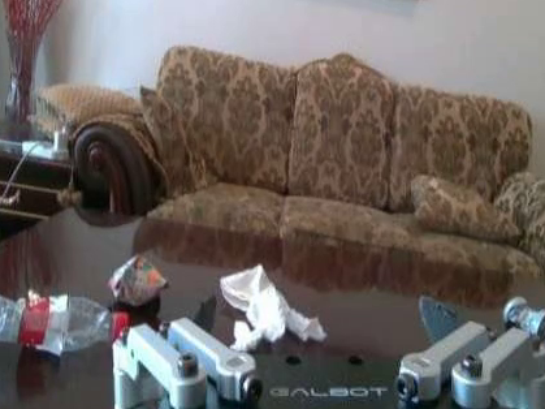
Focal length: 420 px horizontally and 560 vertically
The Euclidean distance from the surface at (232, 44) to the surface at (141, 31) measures 0.54 meters.
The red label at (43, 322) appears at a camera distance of 0.62 meters.
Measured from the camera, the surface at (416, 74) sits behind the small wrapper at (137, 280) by 1.65 meters.
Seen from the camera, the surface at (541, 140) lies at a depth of 2.40 meters.
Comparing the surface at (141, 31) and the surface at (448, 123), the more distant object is the surface at (141, 31).
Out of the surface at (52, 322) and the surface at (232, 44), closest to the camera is the surface at (52, 322).
